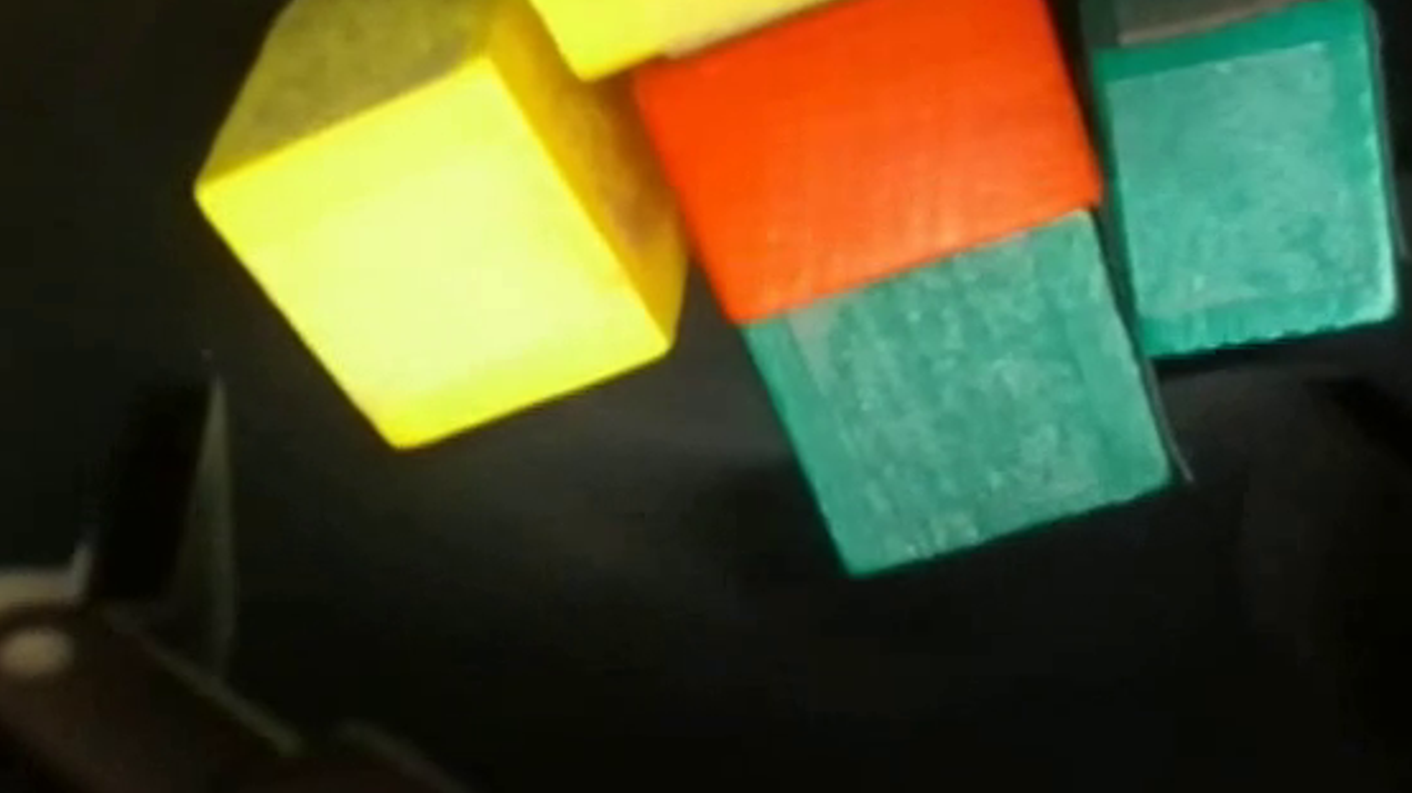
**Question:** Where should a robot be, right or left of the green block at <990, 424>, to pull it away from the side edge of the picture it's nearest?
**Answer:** left

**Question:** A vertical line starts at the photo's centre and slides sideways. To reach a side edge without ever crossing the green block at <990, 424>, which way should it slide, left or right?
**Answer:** left

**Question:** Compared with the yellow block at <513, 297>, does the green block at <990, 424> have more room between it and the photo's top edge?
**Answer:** yes

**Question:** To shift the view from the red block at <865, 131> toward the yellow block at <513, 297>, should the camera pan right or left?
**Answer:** left

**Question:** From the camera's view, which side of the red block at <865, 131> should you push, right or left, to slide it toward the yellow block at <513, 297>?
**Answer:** right

